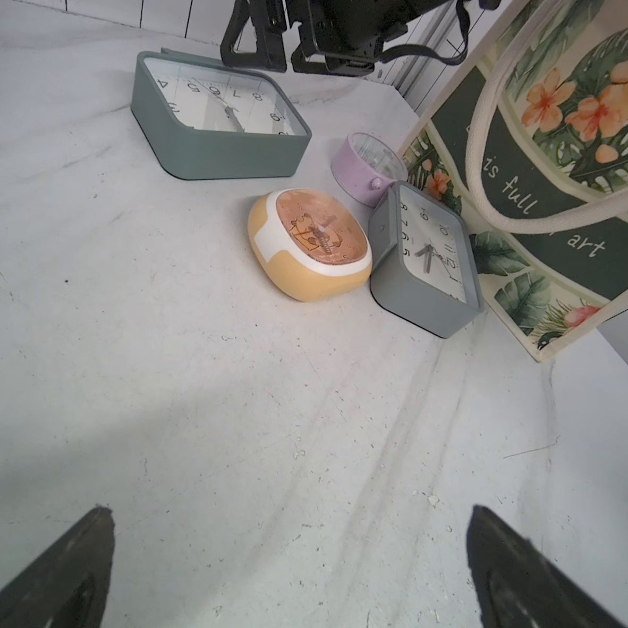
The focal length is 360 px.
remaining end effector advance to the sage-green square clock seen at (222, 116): 30 cm
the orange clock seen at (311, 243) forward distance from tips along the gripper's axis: 20 cm
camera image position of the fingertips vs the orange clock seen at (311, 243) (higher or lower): Lower
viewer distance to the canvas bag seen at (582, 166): 31 cm
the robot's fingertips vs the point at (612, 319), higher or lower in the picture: Lower
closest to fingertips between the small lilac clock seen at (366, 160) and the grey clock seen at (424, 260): The grey clock
